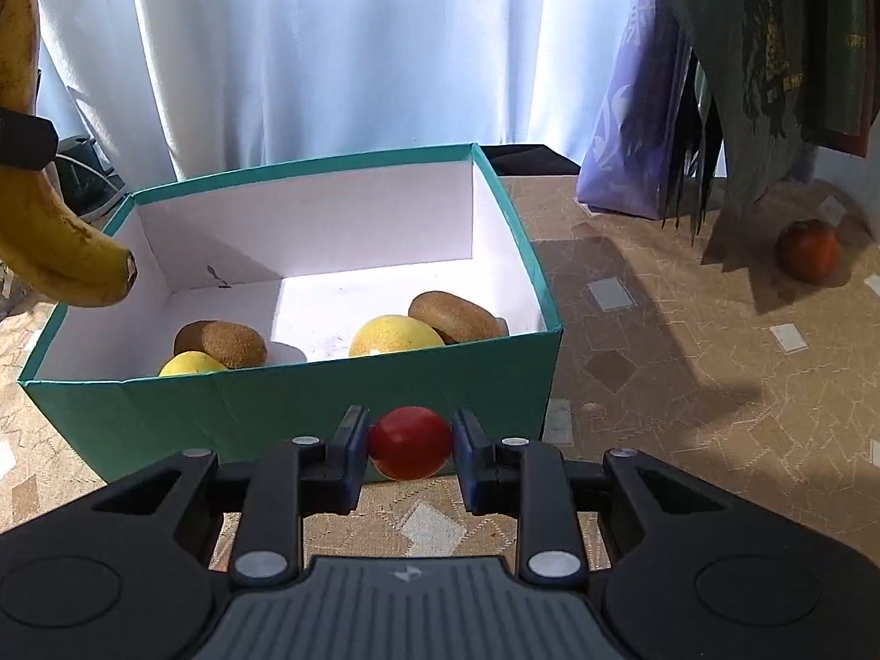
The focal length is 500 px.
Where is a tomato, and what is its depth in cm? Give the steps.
Location: (410, 441)
Edge pixels: (410, 406), (410, 479)
Span in pixels = 479 - 406 = 73 px
Physical span ≈ 1.9 cm
Depth = focal length · physical span / span in pixels = 500 · 1.9 / 73 = 13.0 cm
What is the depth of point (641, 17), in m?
0.333
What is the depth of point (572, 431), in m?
0.295
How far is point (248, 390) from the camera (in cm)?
21.4
